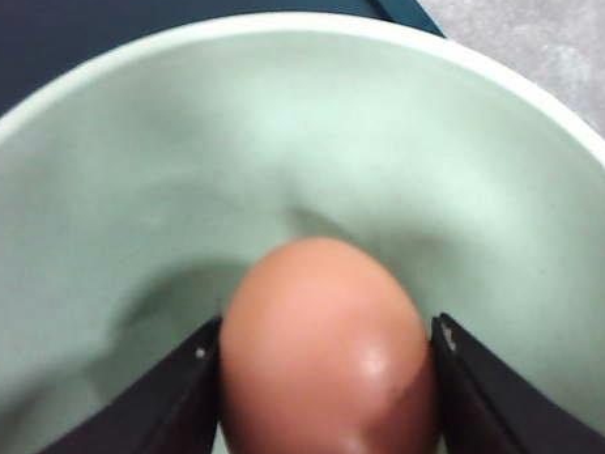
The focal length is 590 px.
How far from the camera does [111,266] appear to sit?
0.423ft

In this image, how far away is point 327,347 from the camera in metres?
0.101

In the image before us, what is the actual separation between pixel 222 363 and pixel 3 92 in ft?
0.316

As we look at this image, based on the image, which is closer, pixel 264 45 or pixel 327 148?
pixel 264 45

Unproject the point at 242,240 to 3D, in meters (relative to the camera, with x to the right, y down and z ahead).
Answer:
(-0.015, 0.003, 0.146)

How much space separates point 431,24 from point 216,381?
11.5 cm

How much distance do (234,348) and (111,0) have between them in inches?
4.23

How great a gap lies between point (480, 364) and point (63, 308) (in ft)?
0.263

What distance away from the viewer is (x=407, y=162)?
12.7 cm

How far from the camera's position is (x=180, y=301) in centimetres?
14.6

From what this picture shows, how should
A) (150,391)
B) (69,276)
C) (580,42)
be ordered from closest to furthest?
(150,391), (69,276), (580,42)

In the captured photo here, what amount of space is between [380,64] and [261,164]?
1.46 inches

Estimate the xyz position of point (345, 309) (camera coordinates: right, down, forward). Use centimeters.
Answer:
(0.8, 1.4, 10.5)

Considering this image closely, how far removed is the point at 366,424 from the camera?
9.8cm

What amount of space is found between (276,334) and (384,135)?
4.7 cm

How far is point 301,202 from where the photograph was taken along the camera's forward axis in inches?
5.56

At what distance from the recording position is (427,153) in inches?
4.83

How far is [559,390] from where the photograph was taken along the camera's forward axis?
12.3cm

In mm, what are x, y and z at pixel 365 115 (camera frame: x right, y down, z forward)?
(13, -23, 120)

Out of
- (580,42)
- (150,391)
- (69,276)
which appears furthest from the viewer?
(580,42)

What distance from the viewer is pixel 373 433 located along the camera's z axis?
9.8 centimetres

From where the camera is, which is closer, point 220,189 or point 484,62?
point 484,62

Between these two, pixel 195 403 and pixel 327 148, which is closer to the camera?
pixel 195 403
